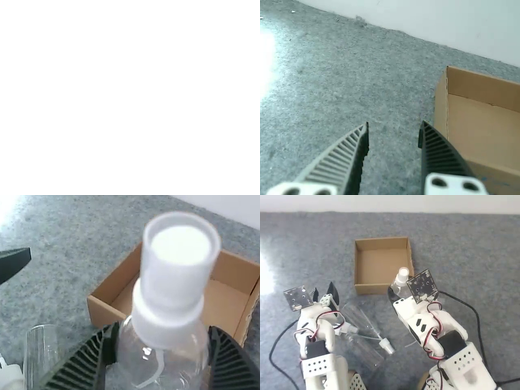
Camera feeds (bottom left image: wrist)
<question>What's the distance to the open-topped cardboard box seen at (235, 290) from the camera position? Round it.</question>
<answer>Around 13 in.</answer>
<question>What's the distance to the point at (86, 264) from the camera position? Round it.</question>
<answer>Around 15 in.</answer>
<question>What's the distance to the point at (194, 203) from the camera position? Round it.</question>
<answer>Around 19 in.</answer>
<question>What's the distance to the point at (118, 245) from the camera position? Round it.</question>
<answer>Around 16 in.</answer>
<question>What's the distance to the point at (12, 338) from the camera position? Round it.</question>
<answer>Around 12 in.</answer>
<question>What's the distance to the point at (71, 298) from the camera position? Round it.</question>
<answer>Around 14 in.</answer>
